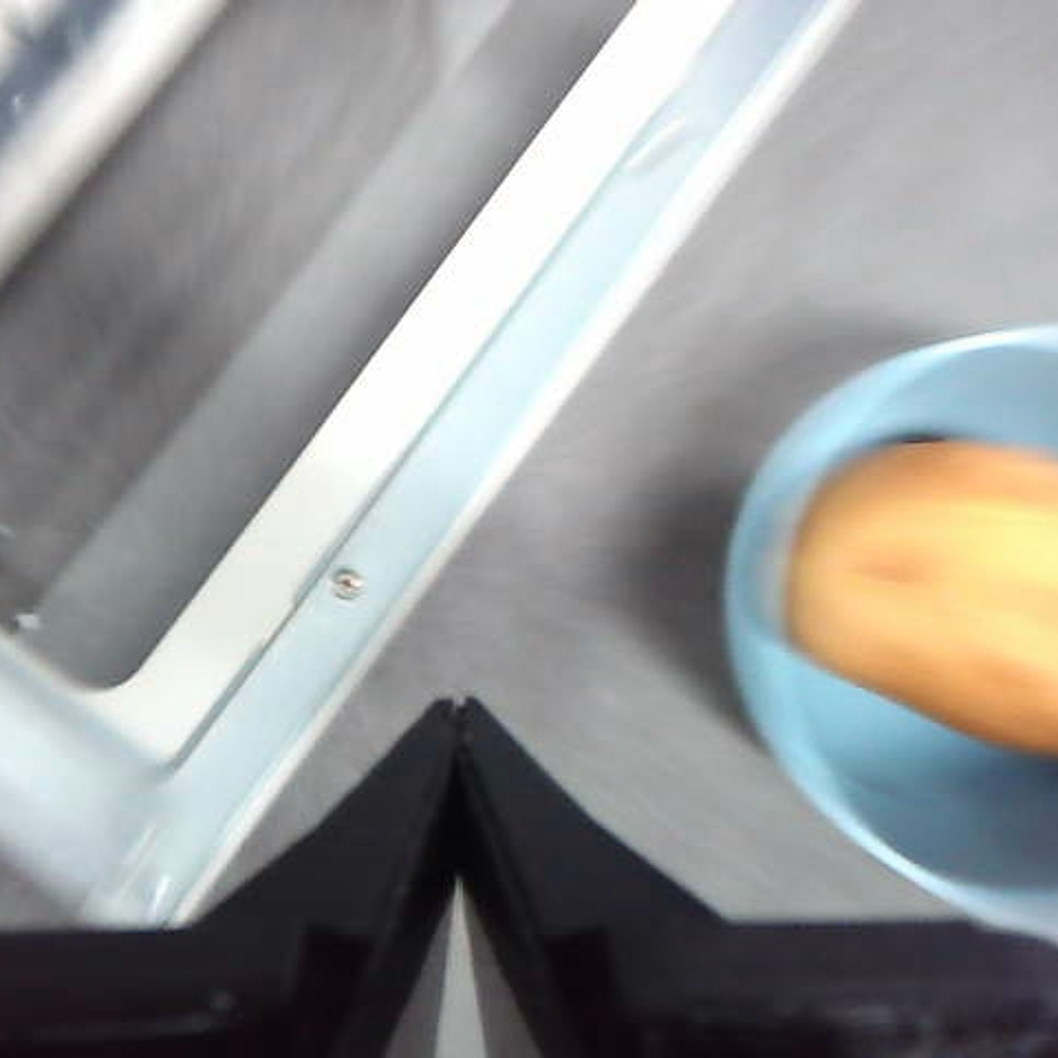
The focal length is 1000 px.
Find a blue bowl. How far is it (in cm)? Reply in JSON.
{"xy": [1023, 838], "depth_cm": 21.5}
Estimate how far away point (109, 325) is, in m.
0.285
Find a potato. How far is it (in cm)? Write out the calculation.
Position in the image: (964, 574)
Edges: (955, 725), (1004, 447)
Size in pixels = √((1004 − 955)² + (725 − 447)²) = 282 px
Actual size ≈ 6.2 cm
Distance from the camera = focal length × actual size / size in pixels = 1000 × 6.2 / 282 = 22.0 cm
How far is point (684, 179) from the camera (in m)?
0.236
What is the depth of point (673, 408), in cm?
27.6
